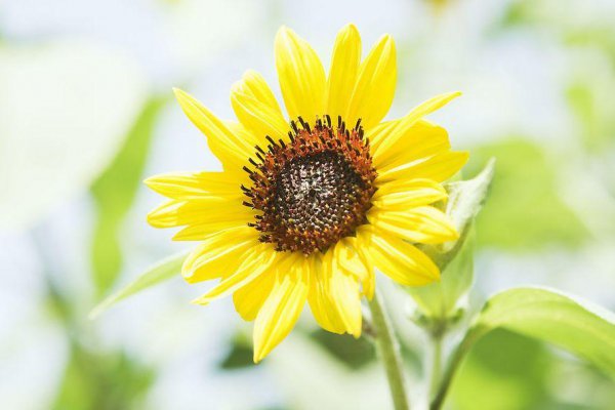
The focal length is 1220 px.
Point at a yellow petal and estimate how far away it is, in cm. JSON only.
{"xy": [280, 310], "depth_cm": 41.6}
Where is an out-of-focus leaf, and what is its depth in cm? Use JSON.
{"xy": [120, 197], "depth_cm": 71.2}
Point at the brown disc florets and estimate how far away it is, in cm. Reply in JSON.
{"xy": [312, 186], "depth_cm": 47.9}
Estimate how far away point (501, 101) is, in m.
0.83
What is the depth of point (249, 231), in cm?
45.2
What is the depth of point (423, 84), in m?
0.90
